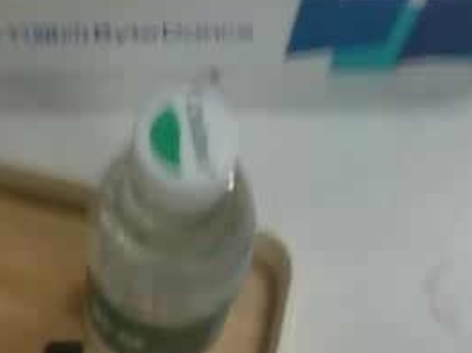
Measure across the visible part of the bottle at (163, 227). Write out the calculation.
Physical size ≈ 5.7 cm
Opposite edges: (94, 221), (255, 235)
Size in pixels = √((255 − 94)² + (235 − 221)²) = 162 px
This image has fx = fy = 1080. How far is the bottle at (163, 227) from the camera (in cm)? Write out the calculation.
Depth = focal length × physical size / size in pixels = 1080 × 5.7 / 162 = 38.0 cm
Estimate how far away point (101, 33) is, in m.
0.483
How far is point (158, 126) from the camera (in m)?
0.334
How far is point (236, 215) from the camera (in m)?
0.367
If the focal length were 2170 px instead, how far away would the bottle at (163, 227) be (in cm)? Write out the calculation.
Depth = focal length × physical size / size in pixels = 2170 × 5.7 / 162 = 76.4 cm
